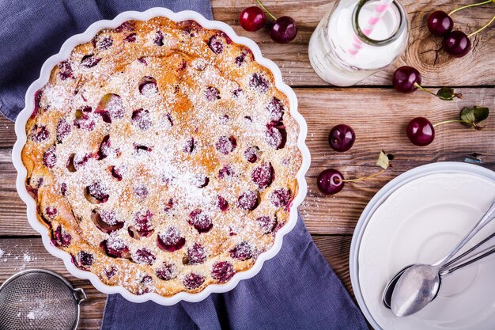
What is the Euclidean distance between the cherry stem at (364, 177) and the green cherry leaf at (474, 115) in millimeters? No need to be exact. 119 millimeters
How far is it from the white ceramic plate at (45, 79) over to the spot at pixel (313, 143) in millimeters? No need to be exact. 253 millimeters
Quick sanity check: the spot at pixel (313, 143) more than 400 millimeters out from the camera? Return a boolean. true
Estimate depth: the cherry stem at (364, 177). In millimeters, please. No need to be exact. 676 millimeters
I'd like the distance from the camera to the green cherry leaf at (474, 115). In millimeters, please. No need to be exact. 670 millimeters
